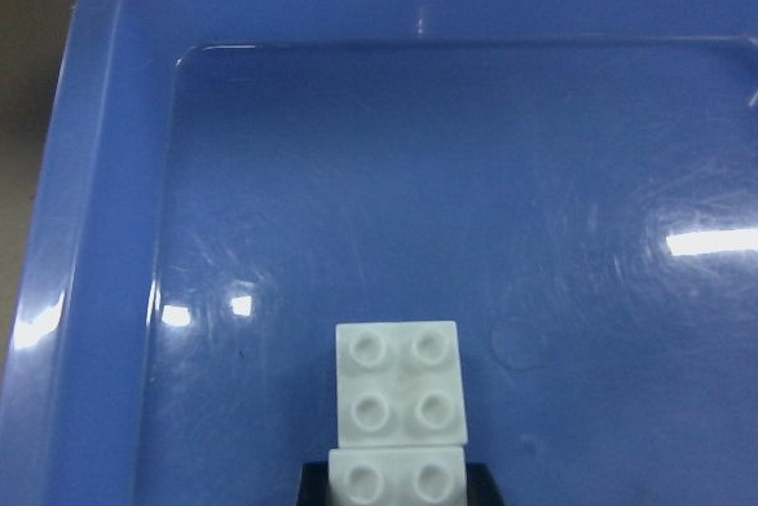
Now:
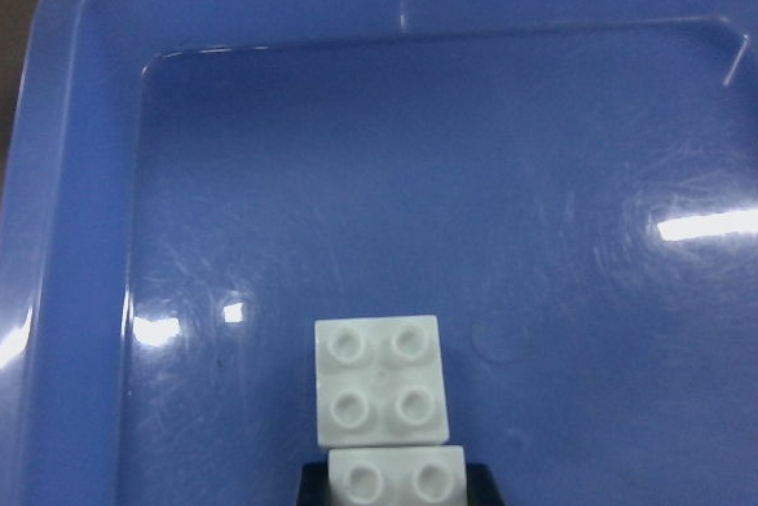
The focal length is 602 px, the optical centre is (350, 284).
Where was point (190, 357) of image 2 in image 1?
[213, 347]
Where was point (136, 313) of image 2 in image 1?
[162, 301]
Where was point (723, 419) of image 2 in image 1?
[735, 436]
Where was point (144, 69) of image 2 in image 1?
[178, 61]
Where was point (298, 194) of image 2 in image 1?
[325, 193]
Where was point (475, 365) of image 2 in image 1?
[492, 370]
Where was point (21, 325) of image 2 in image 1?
[53, 306]
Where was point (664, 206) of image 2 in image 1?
[686, 222]
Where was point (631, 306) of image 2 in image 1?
[649, 319]
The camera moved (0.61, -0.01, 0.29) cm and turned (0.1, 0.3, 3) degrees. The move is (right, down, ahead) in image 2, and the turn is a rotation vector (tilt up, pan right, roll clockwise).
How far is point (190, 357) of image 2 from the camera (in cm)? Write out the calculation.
In image 1: (213, 347)
Lens distortion: small
Corrected for the turn = (213, 347) rotated by (-0.1, -0.3, -3) degrees = (213, 355)
Shift in x = 213 − 190 = 23 px
Pixels from centre = 213 − 350 = -137 px
Depth = (focal length × move right − pixels from centre × move ahead) ÷ shift = (602 × 0.61 − (-137) × 0.29) ÷ 23 = (367.22 − (-39.73)) ÷ 23 = 406.95 ÷ 23 = 17.7 cm
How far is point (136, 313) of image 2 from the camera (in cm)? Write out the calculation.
In image 1: (162, 301)
Lens distortion: small
Corrected for the turn = (162, 301) rotated by (-0.1, -0.3, -3) degrees = (160, 312)
Shift in x = 160 − 136 = 24 px
Pixels from centre = 160 − 350 = -190 px
Depth = (focal length × move right − pixels from centre × move ahead) ÷ shift = (602 × 0.61 − (-190) × 0.29) ÷ 24 = (367.22 − (-55.1)) ÷ 24 = 422.32 ÷ 24 = 17.6 cm
